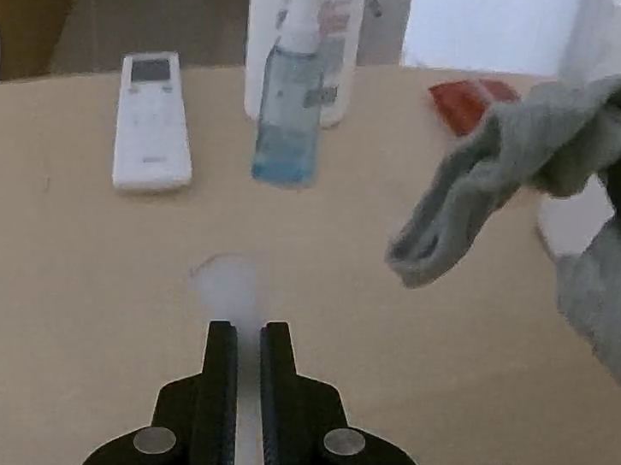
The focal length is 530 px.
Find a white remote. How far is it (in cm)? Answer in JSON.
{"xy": [149, 141], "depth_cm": 33.6}
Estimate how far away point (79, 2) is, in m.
2.848
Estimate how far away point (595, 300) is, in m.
0.097
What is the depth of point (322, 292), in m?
0.266
